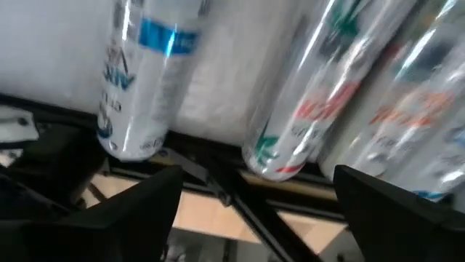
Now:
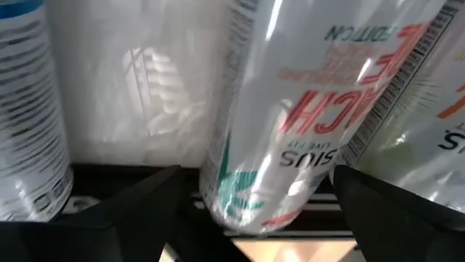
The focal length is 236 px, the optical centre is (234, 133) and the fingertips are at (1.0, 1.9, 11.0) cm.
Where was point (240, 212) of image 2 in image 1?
[265, 161]
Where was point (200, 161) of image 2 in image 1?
[240, 140]
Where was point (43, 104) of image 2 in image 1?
[177, 94]
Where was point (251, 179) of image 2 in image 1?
[275, 140]
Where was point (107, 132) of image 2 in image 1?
[188, 113]
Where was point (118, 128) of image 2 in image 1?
[194, 111]
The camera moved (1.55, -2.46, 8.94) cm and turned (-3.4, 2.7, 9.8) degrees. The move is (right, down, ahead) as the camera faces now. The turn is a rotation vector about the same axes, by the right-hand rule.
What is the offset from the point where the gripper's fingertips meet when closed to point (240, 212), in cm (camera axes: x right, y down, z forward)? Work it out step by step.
In image 1: (265, 161)
Lens distortion: small
Corrected for the turn = (265, 161) rotated by (3.4, -2.7, -9.8) degrees = (257, 142)
Parallax in y = 142 - 212 = -70 px
Pixels from centre = 142 - 133 = 9 px
Depth = (focal length * move down - pixels from centre * move ahead) / parallax = (236 * (-2.46) - 9 * 8.94) / (-70) = (-580.56 - 80.46) / (-70) = -661.02 / (-70) = 9.4 cm
Right of the camera = (x - centre x) * depth / focal length = (240 - 234) * 9.4 / 236 = 0.2 cm
Down from the camera = (y - centre y) * depth / focal length = (212 - 133) * 9.4 / 236 = 3.1 cm
Offset = (right, down, depth) - fingertips = (0.2, 3.1, 9.4) - (1.0, 1.9, 11.0) = (-0.8, 1.2, -1.6) cm
Would closing now pinch that exact spot? yes
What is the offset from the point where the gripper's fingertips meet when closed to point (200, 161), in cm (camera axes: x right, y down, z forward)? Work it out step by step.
In image 1: (240, 140)
Lens distortion: small
Corrected for the turn = (240, 140) rotated by (3.4, -2.7, -9.8) degrees = (229, 126)
Parallax in y = 126 - 161 = -35 px
Pixels from centre = 126 - 133 = -7 px
Depth = (focal length * move down - pixels from centre * move ahead) / parallax = (236 * (-2.46) - (-7) * 8.94) / (-35) = (-580.56 - (-62.58)) / (-35) = -517.98 / (-35) = 14.8 cm
Right of the camera = (x - centre x) * depth / focal length = (200 - 234) * 14.8 / 236 = -2.1 cm
Down from the camera = (y - centre y) * depth / focal length = (161 - 133) * 14.8 / 236 = 1.8 cm
Offset = (right, down, depth) - fingertips = (-2.1, 1.8, 14.8) - (1.0, 1.9, 11.0) = (-3.1, -0.1, 3.8) cm
Would closing now pinch that exact spot? no
